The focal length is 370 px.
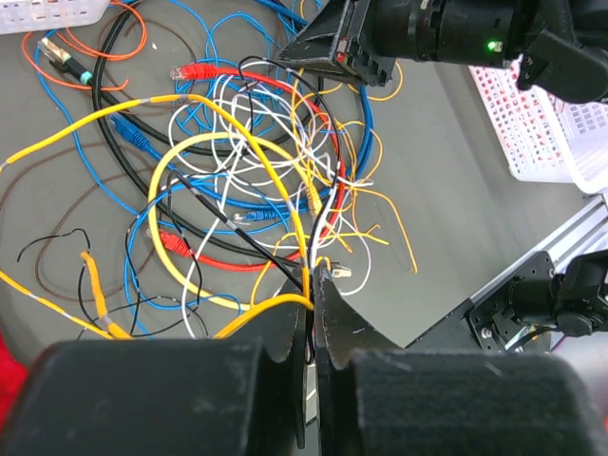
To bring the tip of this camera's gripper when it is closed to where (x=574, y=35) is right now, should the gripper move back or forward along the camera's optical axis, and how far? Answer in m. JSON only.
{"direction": "forward", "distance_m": 0.065}

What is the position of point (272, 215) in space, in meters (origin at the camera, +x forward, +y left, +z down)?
(0.376, 0.037, -0.014)

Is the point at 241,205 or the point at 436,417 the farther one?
the point at 241,205

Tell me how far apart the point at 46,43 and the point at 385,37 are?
27.8 centimetres

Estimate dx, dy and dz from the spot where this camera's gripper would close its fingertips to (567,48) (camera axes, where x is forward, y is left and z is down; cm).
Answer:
(6.5, -15.0, -12.4)

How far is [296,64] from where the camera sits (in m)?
0.349

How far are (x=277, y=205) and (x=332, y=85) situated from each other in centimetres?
16.8

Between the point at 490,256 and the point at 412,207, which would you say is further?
the point at 490,256

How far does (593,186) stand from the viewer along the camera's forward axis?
470mm

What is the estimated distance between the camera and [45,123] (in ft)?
1.004

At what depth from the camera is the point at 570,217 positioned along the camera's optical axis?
0.619 meters

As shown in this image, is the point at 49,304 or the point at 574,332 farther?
the point at 574,332

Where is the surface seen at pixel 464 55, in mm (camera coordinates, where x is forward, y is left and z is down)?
(269, -114, -127)

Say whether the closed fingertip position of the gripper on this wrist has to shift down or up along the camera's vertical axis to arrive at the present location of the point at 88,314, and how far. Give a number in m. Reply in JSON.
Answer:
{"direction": "down", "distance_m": 0.052}

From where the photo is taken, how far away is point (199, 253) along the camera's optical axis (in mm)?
346

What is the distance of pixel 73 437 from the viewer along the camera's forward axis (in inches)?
1.15

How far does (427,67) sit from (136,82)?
1.244 feet

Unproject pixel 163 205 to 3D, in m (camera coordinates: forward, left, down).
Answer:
(0.335, 0.131, -0.021)

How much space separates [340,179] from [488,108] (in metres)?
0.293

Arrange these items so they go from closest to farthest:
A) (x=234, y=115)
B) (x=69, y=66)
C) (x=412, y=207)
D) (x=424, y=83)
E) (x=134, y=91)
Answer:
(x=69, y=66) < (x=134, y=91) < (x=234, y=115) < (x=412, y=207) < (x=424, y=83)

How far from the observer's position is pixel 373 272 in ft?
1.413

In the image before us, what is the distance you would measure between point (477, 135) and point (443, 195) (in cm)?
12.4

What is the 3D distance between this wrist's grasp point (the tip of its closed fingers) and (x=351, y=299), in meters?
0.275

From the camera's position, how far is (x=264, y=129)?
391 millimetres

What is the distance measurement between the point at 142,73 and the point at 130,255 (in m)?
0.170

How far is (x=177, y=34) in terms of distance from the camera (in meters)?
0.365

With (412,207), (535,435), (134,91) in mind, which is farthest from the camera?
(412,207)
